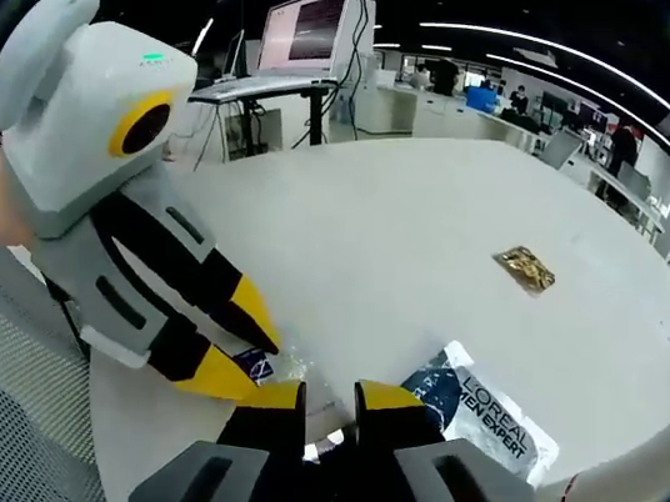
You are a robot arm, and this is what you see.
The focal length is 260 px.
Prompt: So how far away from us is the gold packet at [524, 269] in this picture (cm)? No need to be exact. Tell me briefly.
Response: It's roughly 22 centimetres from the lens.

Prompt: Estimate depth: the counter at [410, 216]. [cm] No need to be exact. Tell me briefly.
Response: The depth is 29 centimetres.

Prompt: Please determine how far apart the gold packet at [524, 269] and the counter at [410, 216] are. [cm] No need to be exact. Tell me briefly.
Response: Straight line: 14 centimetres.

